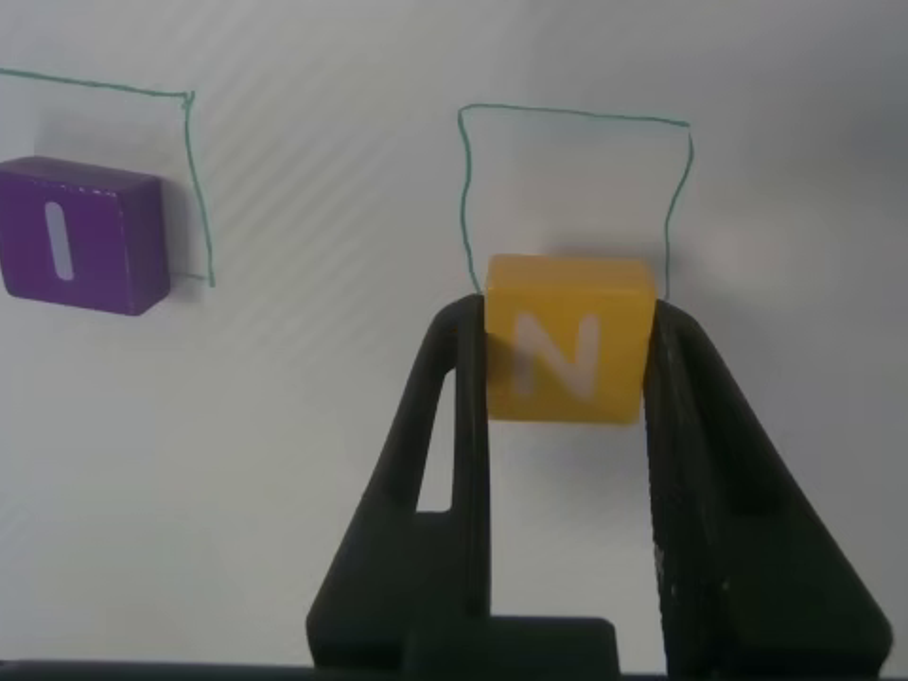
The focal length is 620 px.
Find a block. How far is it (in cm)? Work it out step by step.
Pixel: (74, 210)
Opposite edges: (63, 304), (86, 164)
Apparent size = √((86 − 63)² + (304 − 164)²) = 142 px
Actual size ≈ 3.1 cm
Distance from the camera = focal length × actual size / apparent size = 620 × 3.1 / 142 = 13.5 cm
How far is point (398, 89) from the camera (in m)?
0.129
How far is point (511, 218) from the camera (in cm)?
14.0
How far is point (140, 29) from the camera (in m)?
0.125
